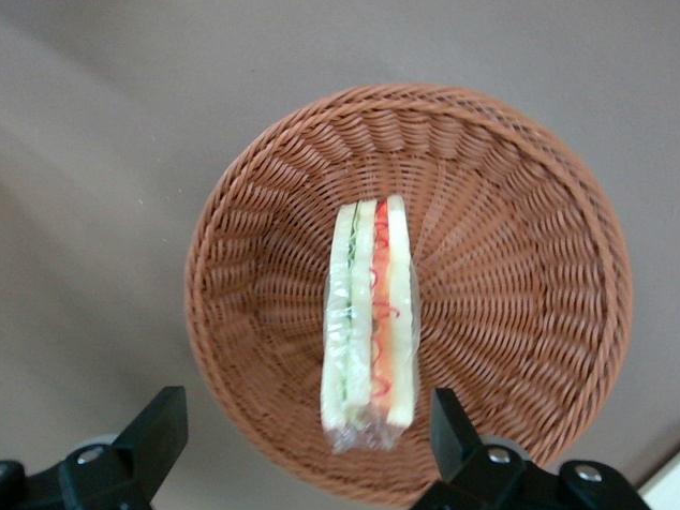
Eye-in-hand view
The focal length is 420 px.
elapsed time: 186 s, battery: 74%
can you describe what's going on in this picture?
a round woven basket sits on a plain grey surface with a plastic-wrapped sandwich inside it. the sandwich has white bread with green and red-orange layers showing. two black gripper fingers poke in from the bottom edge.

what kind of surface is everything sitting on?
a plain, smooth grey surface

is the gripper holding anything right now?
no, the gripper's black fingers are open and not holding anything.

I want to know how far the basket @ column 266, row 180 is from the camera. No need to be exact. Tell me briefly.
About 29 cm from the camera.

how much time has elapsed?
186 seconds have elapsed.

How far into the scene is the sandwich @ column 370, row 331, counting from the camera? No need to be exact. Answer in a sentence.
I'd say 23 cm.

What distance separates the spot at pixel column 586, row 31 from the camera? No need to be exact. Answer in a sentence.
It's 28 cm away.

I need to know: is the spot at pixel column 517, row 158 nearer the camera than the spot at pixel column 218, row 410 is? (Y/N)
Y

